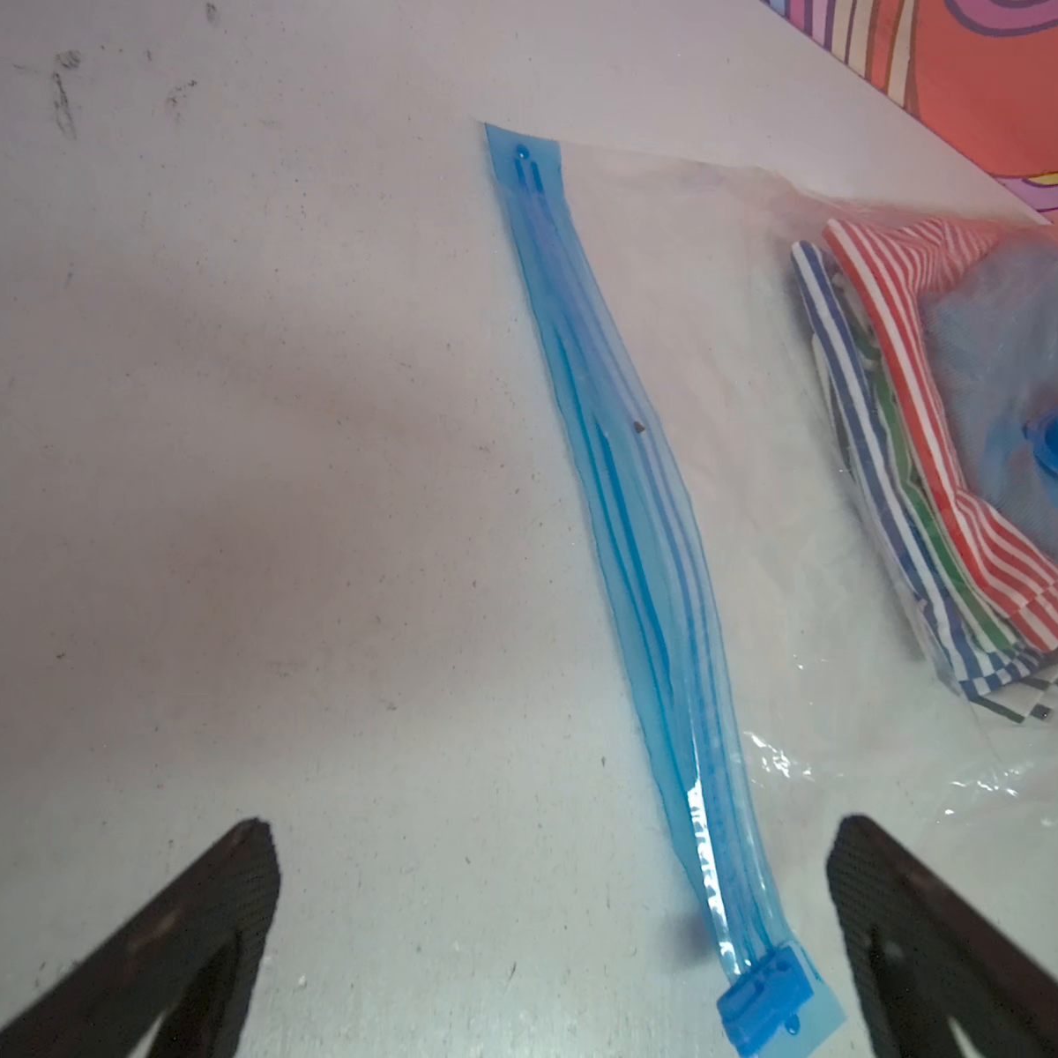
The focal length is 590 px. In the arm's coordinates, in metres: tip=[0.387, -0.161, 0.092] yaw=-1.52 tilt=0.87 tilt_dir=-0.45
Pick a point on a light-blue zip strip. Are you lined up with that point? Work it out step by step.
Light-blue zip strip: pixel (778, 1008)
Where the gripper would land if it went straight down: (407, 790)
Gap right in the image ≈ 0.119 m
Gap up in the image ≈ -0.067 m
Image right, in the arm's axes = (cos(yaw), sin(yaw)) = (cos(-1.52), sin(-1.52)) = (0.051, -0.999)
Image up, in the arm's axes = (-sin(yaw), cos(yaw)) = (0.999, 0.051)
Move = gap right · image right + gap up · image up = 0.119 · (0.051, -0.999) + (-0.067) · (0.999, 0.051) = (-0.061, -0.122) m
Target = tip + move = (0.387, -0.161) + (-0.061, -0.122) = (0.326, -0.283) m
Distance to move = √((-0.061)² + (-0.122)²) = 0.136 m
Lined up (within 0.02 m)? 0.136 ≥ 0.02, so no
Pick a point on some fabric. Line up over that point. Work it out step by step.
Fabric: pixel (1043, 332)
Where the gripper would land if it went straight down: (407, 790)
Gap right in the image ≈ 0.331 m
Gap up in the image ≈ 0.203 m
Image right, in the arm's axes = (cos(yaw), sin(yaw)) = (cos(-1.52), sin(-1.52)) = (0.051, -0.999)
Image up, in the arm's axes = (-sin(yaw), cos(yaw)) = (0.999, 0.051)
Move = gap right · image right + gap up · image up = 0.331 · (0.051, -0.999) + 0.203 · (0.999, 0.051) = (0.220, -0.320) m
Target = tip + move = (0.387, -0.161) + (0.220, -0.320) = (0.607, -0.481) m
Distance to move = √(0.220² + (-0.320)²) = 0.388 m
Lined up before moving (within 0.02 m)? 0.388 ≥ 0.02, so no
